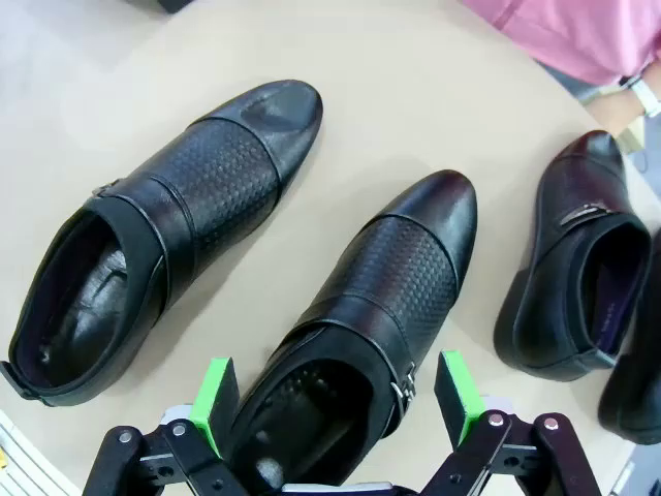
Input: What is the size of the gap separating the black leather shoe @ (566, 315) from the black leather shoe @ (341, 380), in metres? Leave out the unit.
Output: 0.047
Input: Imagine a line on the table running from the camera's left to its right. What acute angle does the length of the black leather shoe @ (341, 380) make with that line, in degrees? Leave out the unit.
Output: 51
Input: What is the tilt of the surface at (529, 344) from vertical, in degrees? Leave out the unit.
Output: 11
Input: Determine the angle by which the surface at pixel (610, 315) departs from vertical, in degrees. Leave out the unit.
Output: 26
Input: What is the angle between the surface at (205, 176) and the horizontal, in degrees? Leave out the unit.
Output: 31
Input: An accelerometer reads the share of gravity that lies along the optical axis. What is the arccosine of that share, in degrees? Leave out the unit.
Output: 13
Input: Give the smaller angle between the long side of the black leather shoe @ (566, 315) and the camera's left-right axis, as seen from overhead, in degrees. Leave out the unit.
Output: 59
